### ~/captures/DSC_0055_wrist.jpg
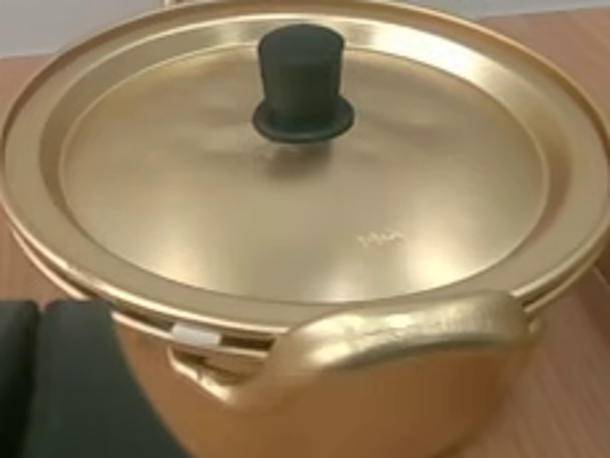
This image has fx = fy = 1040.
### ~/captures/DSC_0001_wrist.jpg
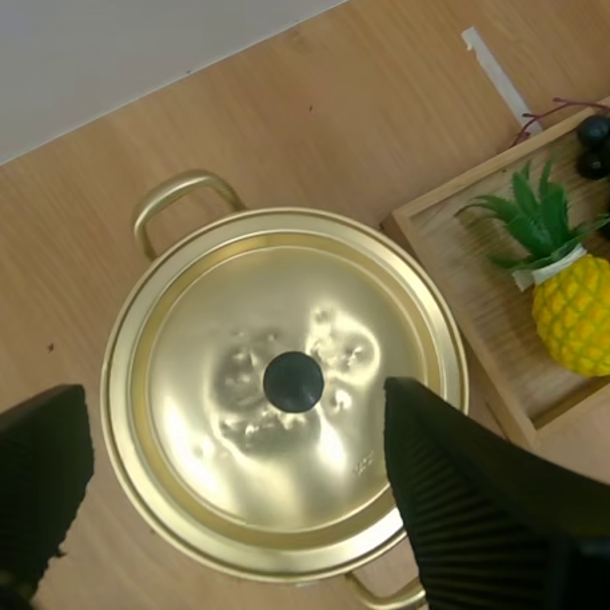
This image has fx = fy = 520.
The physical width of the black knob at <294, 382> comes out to 1.0 inches.
